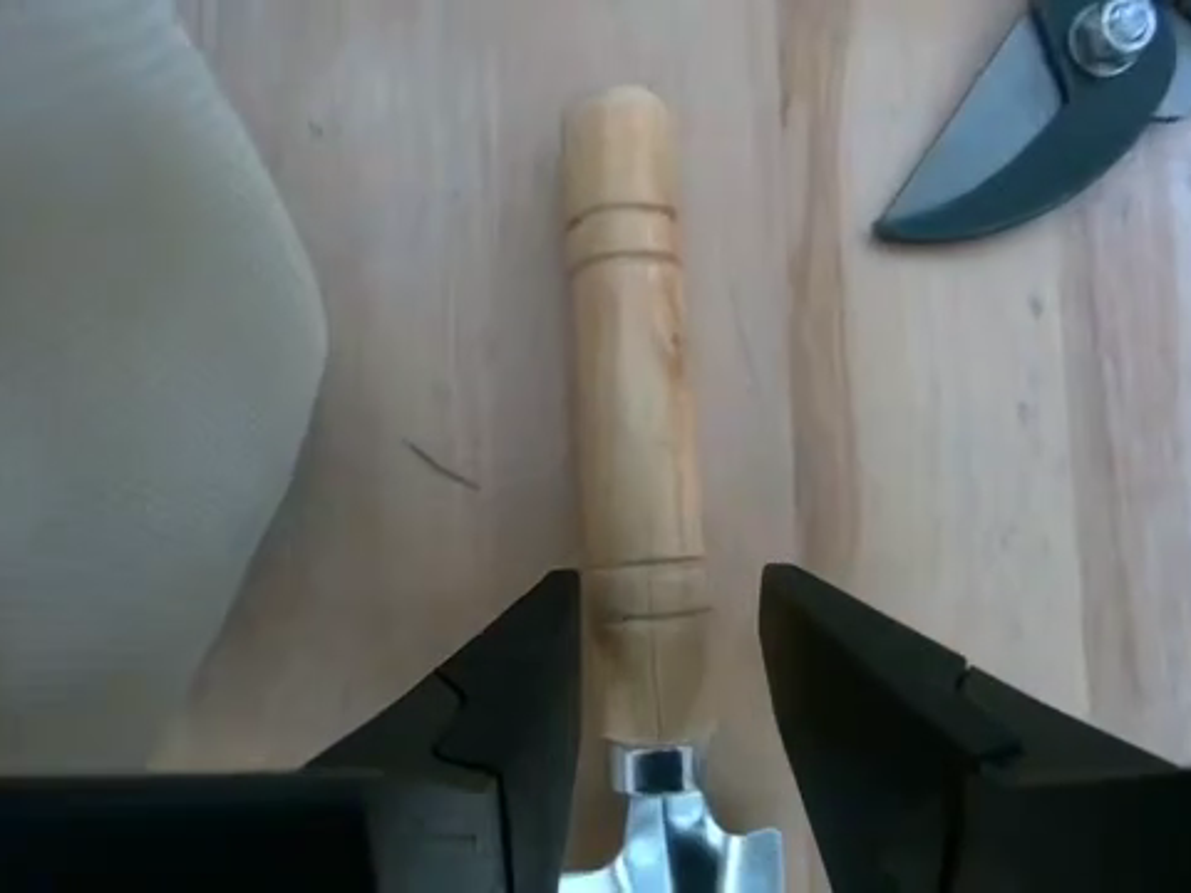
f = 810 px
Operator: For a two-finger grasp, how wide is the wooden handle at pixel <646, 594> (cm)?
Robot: 1.6 centimetres
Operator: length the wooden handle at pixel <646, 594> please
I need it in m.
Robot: 0.089 metres
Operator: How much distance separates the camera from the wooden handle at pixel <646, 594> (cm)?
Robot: 10.5 centimetres
